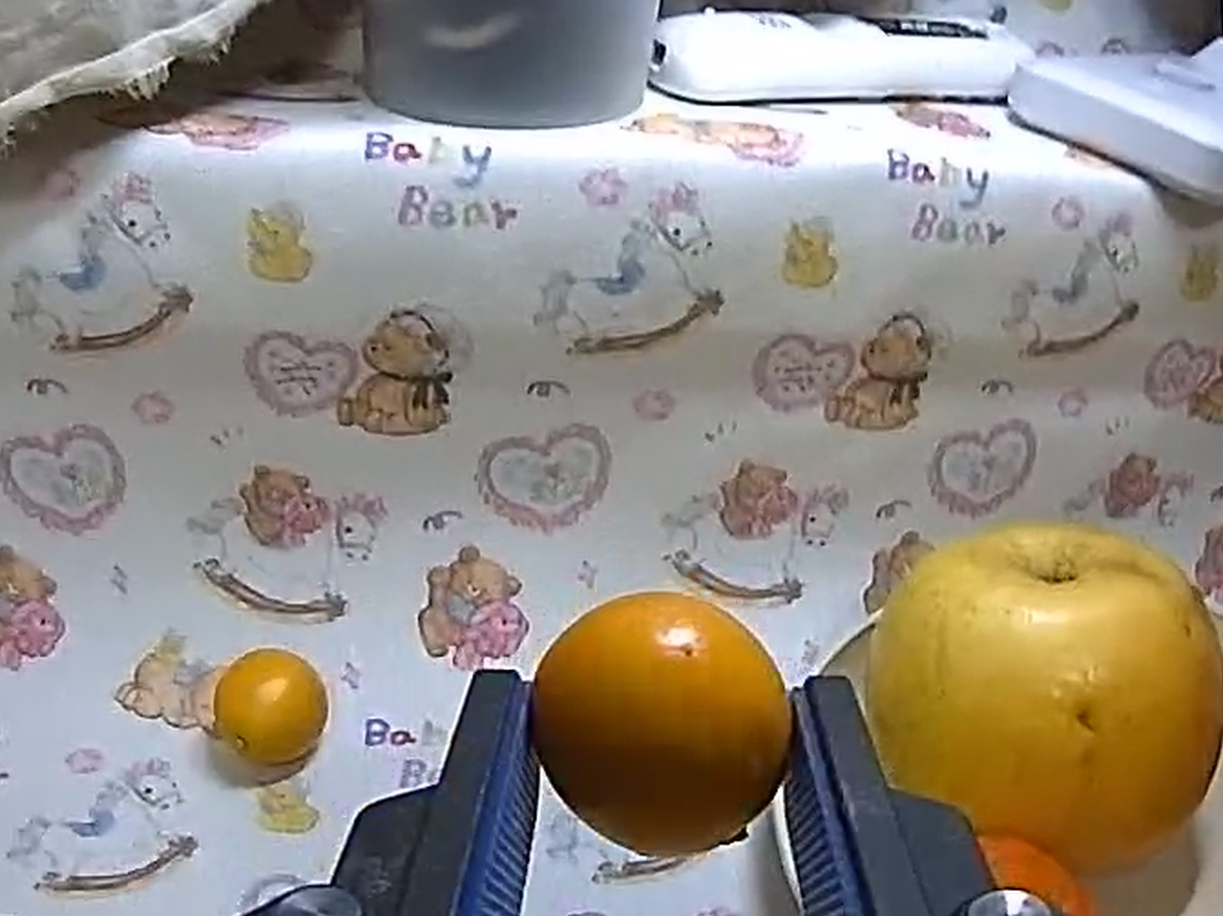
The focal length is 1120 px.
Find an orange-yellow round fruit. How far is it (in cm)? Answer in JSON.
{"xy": [658, 708], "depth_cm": 10.8}
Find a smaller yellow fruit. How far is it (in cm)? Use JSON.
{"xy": [272, 699], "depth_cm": 25.8}
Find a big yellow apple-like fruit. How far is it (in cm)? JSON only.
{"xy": [1043, 666], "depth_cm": 21.6}
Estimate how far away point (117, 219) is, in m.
0.243
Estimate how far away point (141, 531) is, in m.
0.283
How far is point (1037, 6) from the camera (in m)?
0.387
